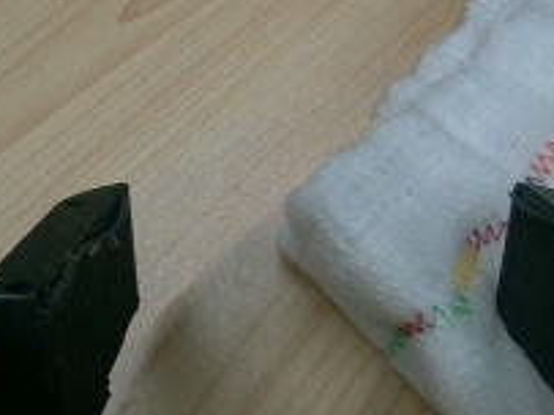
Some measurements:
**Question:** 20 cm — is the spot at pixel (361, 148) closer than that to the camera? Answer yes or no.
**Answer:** Yes.

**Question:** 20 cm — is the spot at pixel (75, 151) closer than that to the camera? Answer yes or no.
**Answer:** Yes.

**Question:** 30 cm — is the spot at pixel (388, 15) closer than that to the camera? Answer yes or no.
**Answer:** Yes.

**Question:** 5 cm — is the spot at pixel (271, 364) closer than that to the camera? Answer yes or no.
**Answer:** No.

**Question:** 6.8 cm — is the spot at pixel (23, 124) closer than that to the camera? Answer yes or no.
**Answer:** No.

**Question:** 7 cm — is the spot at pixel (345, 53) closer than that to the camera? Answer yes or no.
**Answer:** No.

